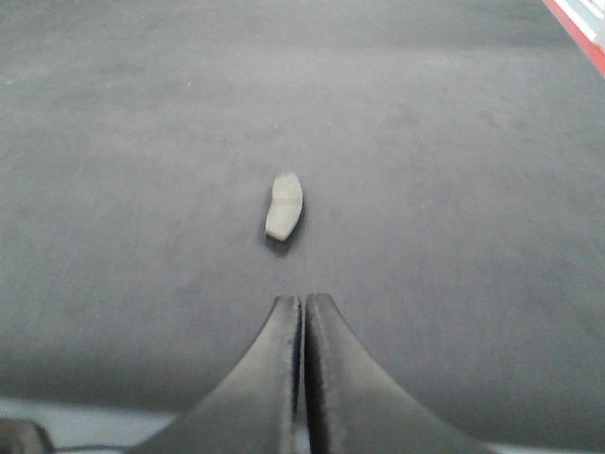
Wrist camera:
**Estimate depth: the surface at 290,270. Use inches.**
approximately 16.8 inches

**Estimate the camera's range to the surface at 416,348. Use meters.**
approximately 0.369 meters

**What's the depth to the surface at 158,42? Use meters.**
approximately 0.816 meters

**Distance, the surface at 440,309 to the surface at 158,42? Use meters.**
approximately 0.675 meters

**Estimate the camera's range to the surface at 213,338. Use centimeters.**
approximately 37.9 centimeters

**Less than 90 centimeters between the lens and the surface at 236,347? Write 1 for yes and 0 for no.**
1

